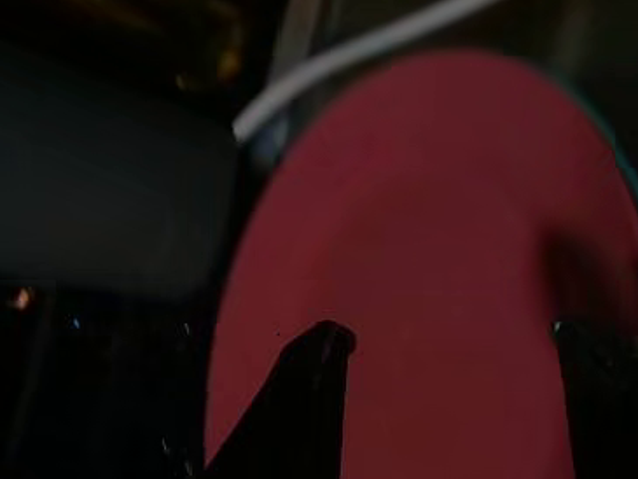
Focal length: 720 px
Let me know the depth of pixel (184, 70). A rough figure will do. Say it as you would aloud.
forty-four centimetres
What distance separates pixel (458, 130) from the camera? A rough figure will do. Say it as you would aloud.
twenty-two centimetres
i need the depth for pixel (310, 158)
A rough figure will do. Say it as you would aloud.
twenty-eight centimetres
